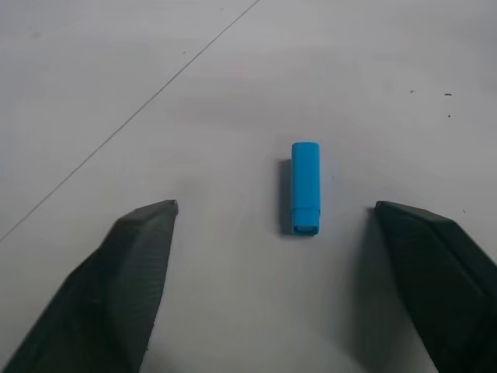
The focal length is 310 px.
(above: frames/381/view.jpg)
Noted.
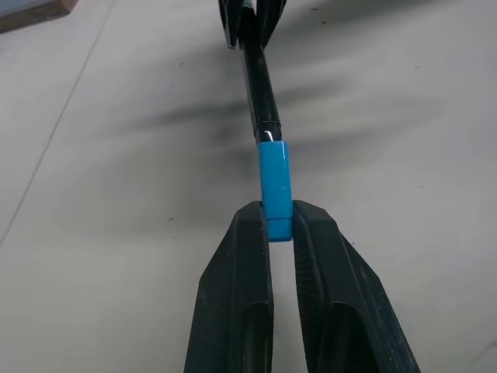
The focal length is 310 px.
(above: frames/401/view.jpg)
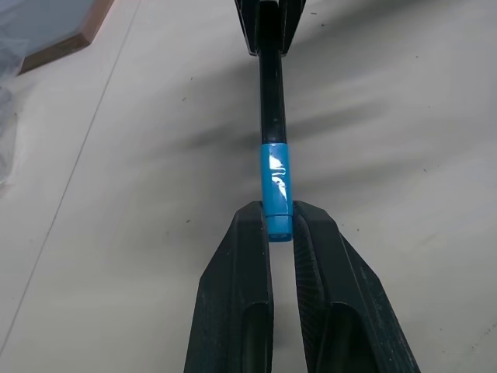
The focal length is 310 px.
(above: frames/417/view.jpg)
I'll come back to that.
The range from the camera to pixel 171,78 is 281 mm.
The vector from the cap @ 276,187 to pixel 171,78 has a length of 221 mm.
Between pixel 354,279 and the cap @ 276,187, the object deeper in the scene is the cap @ 276,187.
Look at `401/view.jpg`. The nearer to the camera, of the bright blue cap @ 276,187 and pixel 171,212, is the bright blue cap @ 276,187.
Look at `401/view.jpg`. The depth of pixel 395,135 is 161 mm.
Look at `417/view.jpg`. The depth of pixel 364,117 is 177 mm.
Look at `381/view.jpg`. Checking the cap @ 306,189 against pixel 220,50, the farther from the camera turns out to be pixel 220,50.
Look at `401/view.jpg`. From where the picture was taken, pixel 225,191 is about 171 mm away.
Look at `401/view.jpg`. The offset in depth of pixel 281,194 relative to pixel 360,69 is -94 mm.
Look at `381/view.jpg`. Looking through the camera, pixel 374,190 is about 112 mm away.
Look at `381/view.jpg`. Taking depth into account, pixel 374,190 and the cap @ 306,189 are 28 mm apart.
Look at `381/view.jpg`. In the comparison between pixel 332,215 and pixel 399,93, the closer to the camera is pixel 332,215.
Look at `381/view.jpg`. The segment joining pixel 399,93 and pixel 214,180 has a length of 93 mm.
